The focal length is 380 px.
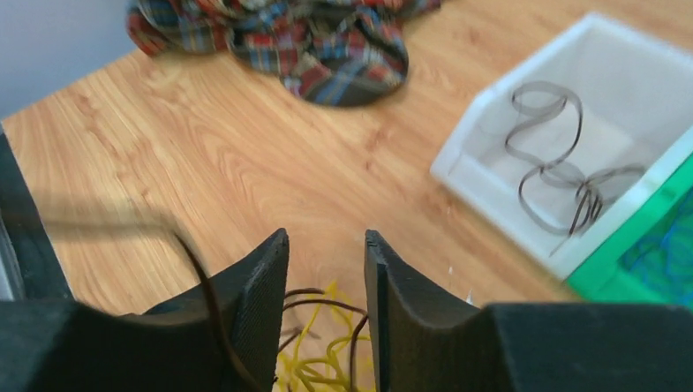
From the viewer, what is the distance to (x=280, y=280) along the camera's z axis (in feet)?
0.426

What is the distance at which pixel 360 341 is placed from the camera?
265 millimetres

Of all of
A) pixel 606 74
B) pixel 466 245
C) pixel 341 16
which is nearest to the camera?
pixel 466 245

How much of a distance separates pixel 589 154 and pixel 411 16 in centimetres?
24.6

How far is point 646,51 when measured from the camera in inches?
11.16

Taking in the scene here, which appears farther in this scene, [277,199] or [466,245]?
[277,199]

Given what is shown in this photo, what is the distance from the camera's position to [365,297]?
0.281 meters

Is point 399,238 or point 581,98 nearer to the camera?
point 399,238

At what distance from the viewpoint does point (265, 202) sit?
1.089 ft

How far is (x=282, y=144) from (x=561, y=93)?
26.2 centimetres

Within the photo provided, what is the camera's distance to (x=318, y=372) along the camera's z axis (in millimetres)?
257

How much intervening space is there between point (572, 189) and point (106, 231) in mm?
398

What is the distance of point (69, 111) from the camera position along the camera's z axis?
41.9cm

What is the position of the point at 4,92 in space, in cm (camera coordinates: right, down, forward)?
(-40.9, -12.4, 44.4)

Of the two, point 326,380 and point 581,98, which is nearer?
point 326,380

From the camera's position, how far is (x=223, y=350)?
69mm

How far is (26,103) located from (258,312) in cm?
54.5

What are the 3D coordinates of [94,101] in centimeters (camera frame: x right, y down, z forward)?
(-28.8, -10.7, 42.4)

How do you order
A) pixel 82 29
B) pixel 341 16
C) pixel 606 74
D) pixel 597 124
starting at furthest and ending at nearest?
1. pixel 82 29
2. pixel 341 16
3. pixel 597 124
4. pixel 606 74

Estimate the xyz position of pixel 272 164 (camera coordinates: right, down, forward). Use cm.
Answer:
(-6.9, -2.9, 35.3)

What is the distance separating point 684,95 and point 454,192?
182 mm

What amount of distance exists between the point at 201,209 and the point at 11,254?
179 millimetres

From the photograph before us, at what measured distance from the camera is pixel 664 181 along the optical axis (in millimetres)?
220
